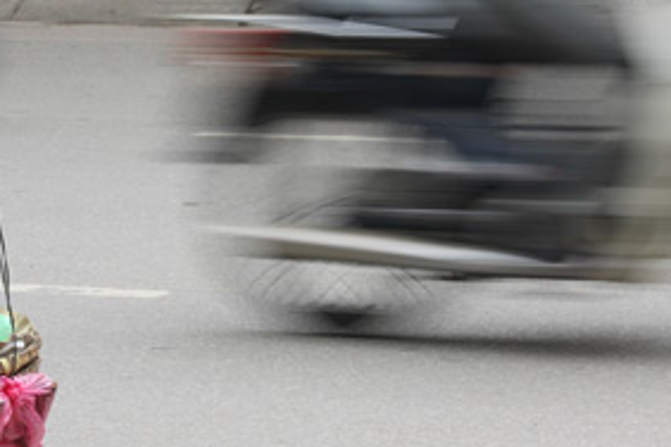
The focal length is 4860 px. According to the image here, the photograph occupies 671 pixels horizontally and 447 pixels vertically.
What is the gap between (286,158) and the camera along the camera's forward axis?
1382 centimetres

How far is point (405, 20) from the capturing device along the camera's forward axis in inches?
526

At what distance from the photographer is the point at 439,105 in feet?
43.6

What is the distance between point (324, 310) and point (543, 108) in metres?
1.06

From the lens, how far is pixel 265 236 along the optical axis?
540 inches

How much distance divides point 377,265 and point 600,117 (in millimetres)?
833

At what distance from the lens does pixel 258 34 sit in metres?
13.7

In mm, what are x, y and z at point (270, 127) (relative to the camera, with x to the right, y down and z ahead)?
(-185, -272, 13748)

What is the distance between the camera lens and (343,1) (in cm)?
1362

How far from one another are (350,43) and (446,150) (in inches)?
16.7

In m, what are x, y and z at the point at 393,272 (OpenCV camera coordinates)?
(0.17, 0.14, 13.86)

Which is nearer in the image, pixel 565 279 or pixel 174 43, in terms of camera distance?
pixel 565 279

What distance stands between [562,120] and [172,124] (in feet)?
25.6

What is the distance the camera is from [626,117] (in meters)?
13.0

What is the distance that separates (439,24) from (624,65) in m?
0.58

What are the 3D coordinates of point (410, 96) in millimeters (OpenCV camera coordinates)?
(205, -349, 13321)

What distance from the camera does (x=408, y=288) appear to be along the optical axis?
13.7 m

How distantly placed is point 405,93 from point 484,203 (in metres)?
0.38

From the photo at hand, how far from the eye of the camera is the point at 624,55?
1296 cm

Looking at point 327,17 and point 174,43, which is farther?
point 174,43

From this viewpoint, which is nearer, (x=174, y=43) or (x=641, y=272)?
(x=641, y=272)
